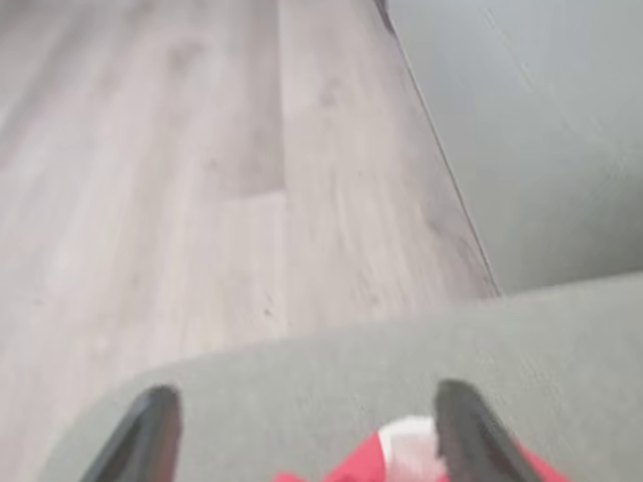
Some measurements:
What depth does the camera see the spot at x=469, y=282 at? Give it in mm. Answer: Its depth is about 972 mm.
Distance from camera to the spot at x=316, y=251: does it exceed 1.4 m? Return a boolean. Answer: False
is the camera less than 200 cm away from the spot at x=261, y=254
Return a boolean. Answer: True
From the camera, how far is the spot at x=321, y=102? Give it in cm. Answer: It's about 151.8 cm away.
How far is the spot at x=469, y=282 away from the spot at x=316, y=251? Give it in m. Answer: approx 0.259 m
